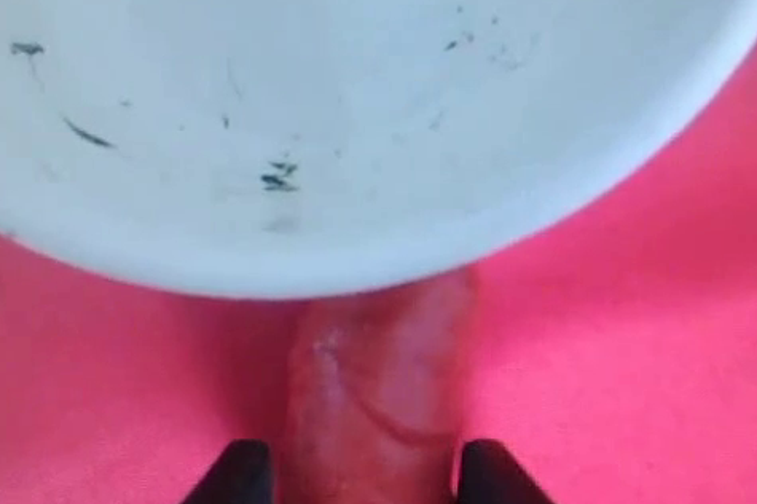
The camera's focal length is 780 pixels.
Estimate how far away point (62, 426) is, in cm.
13.8
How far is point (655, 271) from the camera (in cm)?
13.5
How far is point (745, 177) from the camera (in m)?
0.14
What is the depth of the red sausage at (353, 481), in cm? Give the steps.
Actual span: about 2.2 cm
Edge pixels: (278, 479), (450, 484)
Span in the image = sqrt((450 - 278)^2 + (484 - 479)^2) = 172 px
Depth = focal length * actual span / span in the image = 780 * 2.2 / 172 = 10.0 cm
